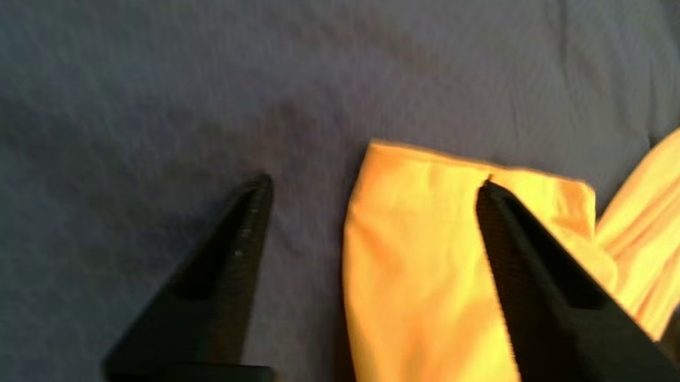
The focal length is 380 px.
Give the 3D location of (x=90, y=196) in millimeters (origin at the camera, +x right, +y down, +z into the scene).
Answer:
(-66, 1, 100)

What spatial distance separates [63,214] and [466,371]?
158mm

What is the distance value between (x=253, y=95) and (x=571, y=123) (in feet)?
0.670

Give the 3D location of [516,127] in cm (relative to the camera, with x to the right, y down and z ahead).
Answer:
(9.8, -3.5, 20.8)

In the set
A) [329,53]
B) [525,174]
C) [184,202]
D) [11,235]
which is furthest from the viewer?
[525,174]

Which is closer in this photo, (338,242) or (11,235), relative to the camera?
(11,235)

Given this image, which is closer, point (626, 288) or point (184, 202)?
point (184, 202)

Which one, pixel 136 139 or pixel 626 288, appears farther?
pixel 626 288

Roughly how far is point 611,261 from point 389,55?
17.2 cm

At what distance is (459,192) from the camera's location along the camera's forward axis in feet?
0.554

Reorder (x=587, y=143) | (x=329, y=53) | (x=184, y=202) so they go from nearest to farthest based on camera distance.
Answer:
(x=184, y=202)
(x=329, y=53)
(x=587, y=143)

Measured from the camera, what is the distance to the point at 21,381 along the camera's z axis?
0.091 m

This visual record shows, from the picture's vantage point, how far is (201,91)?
0.117 metres

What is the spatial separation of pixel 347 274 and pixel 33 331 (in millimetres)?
93

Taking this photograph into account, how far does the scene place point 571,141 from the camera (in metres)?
0.234

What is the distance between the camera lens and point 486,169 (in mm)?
180

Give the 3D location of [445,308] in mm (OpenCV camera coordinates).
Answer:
(46, 51, 162)

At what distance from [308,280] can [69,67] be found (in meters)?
0.095

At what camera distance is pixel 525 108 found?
0.211 m

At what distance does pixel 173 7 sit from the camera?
0.112m

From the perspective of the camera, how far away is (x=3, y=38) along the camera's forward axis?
9.0 cm

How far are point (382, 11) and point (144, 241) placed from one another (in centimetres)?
12.8

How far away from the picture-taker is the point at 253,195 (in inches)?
4.14
